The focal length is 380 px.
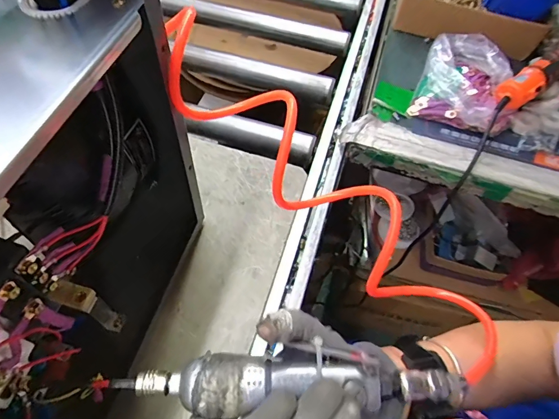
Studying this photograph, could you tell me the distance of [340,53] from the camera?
2.657 feet

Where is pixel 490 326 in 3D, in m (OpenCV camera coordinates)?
(0.188, 0.104, 0.339)

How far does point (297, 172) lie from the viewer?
1.831 ft

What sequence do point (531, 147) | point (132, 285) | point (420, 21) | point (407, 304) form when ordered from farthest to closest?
point (407, 304)
point (420, 21)
point (531, 147)
point (132, 285)

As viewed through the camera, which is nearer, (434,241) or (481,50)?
(481,50)

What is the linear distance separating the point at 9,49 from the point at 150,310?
0.30 meters

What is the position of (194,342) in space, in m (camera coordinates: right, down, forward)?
(-0.095, 0.149, 0.426)

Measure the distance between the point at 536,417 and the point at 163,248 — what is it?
17.47 inches

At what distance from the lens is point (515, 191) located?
1.791 feet

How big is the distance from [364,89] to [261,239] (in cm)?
35.1

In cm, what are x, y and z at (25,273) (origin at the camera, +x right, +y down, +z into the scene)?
(-17.5, 4.4, 26.2)

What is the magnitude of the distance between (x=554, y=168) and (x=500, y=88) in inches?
5.60

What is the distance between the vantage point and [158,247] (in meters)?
0.45

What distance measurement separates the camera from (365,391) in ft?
0.88

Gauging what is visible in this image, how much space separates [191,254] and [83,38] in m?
0.27

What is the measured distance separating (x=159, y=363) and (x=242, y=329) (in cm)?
9.5

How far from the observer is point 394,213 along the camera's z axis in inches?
13.08

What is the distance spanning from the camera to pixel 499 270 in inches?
32.32

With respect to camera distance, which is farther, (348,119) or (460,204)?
(460,204)

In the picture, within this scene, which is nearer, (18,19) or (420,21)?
(18,19)

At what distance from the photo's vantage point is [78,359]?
15.71 inches

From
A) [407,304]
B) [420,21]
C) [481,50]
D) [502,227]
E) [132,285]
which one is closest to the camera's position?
[132,285]

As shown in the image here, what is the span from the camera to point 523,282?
890 millimetres
